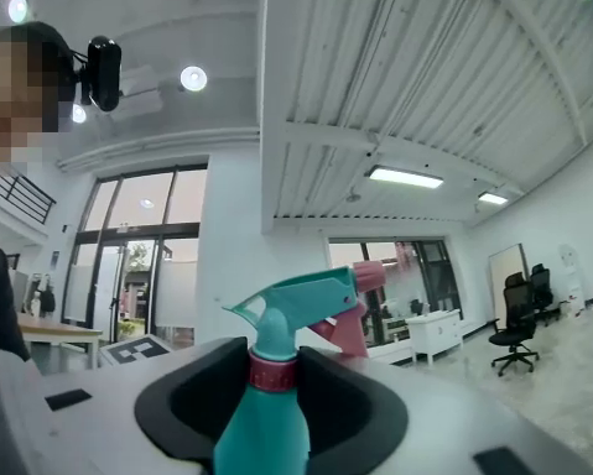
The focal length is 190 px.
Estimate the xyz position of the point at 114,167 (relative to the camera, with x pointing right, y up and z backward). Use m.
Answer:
(-3.997, 1.664, -2.942)

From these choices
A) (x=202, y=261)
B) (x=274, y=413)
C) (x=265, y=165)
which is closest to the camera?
(x=274, y=413)

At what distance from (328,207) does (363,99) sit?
197.0 centimetres

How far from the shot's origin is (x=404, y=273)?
3.883 metres

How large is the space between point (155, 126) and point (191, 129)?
88.3 cm

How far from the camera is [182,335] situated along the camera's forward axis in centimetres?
270.4

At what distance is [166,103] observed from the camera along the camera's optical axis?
278.0 cm

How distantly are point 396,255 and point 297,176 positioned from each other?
2.937 metres

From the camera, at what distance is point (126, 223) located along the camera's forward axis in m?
3.067

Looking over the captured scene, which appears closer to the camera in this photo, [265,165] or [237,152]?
[265,165]

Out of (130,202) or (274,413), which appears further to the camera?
(130,202)

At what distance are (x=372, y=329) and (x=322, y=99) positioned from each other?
3.817 m

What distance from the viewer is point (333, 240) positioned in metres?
3.858

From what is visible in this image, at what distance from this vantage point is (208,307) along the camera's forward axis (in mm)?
2731

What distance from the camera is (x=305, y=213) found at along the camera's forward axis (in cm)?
353.6

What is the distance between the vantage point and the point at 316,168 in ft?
8.136

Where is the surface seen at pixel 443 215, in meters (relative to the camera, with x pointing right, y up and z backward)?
(3.571, 0.559, -3.989)

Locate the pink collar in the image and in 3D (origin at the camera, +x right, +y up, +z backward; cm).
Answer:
(271, 372), at (-1.2, -7.6, -8.9)
